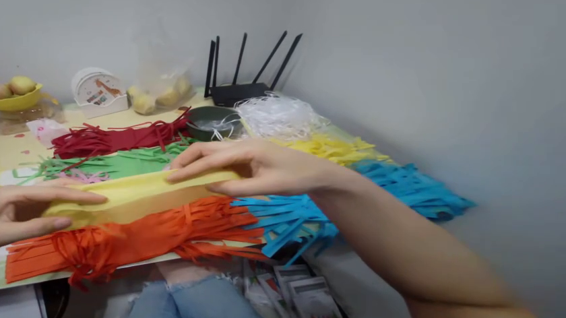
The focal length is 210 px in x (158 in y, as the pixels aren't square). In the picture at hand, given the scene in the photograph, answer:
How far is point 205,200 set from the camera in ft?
1.46

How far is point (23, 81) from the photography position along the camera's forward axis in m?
0.41

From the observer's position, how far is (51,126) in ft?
1.48

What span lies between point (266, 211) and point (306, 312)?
89.4cm

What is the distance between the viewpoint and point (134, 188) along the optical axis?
0.553 feet

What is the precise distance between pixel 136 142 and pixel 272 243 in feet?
1.53

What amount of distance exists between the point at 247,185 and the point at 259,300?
1168mm

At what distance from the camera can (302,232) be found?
487 millimetres

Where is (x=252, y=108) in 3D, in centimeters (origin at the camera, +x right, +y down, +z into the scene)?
(-8.0, -20.5, 74.2)

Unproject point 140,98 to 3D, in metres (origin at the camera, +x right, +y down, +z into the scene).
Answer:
(-0.391, -0.270, 0.611)

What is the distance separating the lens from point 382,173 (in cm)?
65.7

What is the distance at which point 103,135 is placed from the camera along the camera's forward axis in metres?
0.49

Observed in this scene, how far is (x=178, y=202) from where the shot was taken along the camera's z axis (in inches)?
8.04

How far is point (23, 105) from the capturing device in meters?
0.38

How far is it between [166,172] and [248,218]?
30.3 cm

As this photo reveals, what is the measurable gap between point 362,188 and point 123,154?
49.3 centimetres

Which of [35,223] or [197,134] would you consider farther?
[197,134]

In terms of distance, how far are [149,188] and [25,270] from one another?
0.34m

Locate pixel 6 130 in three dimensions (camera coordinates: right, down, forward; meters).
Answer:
(-0.807, -0.163, 0.394)
